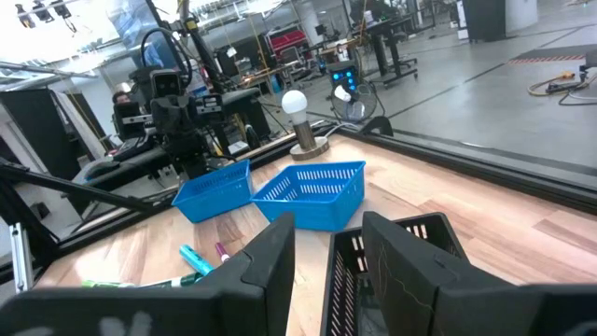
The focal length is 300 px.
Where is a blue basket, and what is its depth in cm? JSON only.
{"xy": [315, 190], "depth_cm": 51.5}
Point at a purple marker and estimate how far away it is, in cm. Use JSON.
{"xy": [220, 246], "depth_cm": 46.2}
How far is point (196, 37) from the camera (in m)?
1.509
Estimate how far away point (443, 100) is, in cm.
337.4
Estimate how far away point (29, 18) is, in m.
3.592
